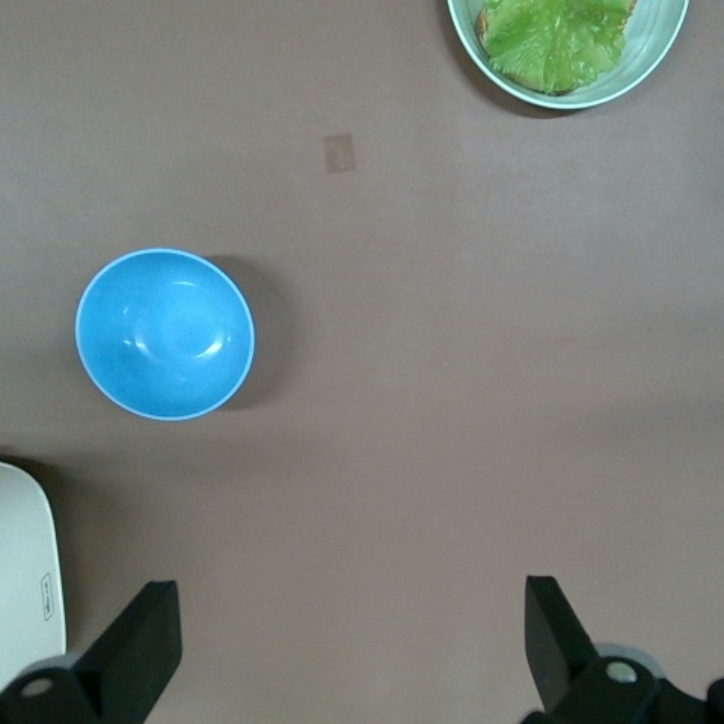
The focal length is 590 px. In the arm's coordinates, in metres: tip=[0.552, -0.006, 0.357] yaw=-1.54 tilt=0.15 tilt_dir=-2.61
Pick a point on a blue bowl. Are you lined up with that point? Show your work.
Blue bowl: at (165, 323)
Spot straight below the gripper: (350, 350)
Offset right in the picture: about -0.155 m
Offset up in the picture: about 0.031 m
Picture right, in the arm's axes = (cos(yaw), sin(yaw)) = (cos(-1.54), sin(-1.54)) = (0.031, -1.000)
Picture up, in the arm's axes = (-sin(yaw), cos(yaw)) = (1.000, 0.031)
Move = offset right * picture right + offset up * picture up = -0.155 * (0.031, -1.000) + 0.031 * (1.000, 0.031) = (0.026, 0.156) m
Goal = tip + move = (0.552, -0.006) + (0.026, 0.156) = (0.578, 0.150) m
Distance to move = sqrt(0.026^2 + 0.156^2) = 0.158 m
Lined up (within 0.02 m)? 0.158 >= 0.02, so no
